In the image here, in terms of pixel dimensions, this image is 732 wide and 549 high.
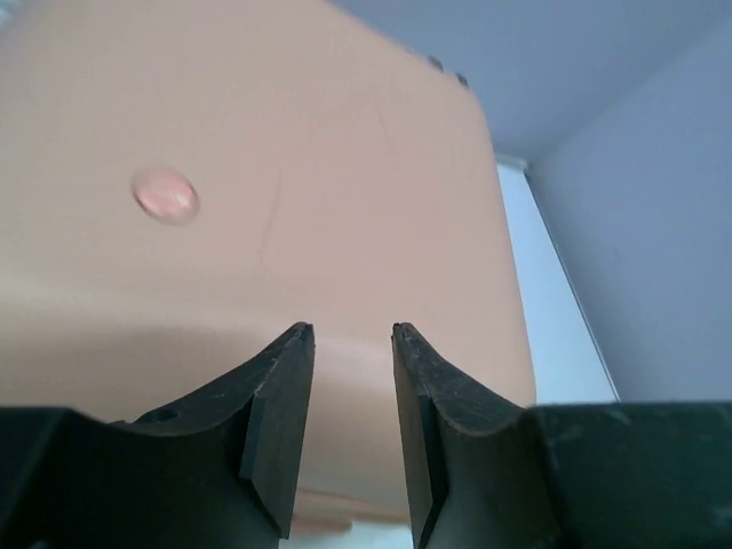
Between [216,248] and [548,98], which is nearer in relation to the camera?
[216,248]

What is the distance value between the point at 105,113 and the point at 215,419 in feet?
0.600

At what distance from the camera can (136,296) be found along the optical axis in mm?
171

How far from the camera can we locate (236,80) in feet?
0.809

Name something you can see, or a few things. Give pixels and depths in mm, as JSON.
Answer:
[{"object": "lid", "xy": [286, 195], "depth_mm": 230}]

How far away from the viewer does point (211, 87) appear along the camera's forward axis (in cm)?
23.5

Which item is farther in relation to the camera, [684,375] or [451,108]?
[684,375]

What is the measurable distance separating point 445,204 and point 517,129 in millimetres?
661

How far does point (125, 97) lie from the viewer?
8.03 inches

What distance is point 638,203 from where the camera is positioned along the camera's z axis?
768 mm

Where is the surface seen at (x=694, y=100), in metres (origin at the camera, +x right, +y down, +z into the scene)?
(0.519, -0.288, 0.706)

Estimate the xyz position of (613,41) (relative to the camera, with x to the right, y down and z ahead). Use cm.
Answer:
(39.6, -38.8, 71.7)

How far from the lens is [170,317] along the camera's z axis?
0.175 metres

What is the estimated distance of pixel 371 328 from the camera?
0.731ft

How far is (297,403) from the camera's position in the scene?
5.03 inches

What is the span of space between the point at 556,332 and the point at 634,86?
466mm

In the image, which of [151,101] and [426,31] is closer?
[151,101]

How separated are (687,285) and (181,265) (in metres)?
0.776
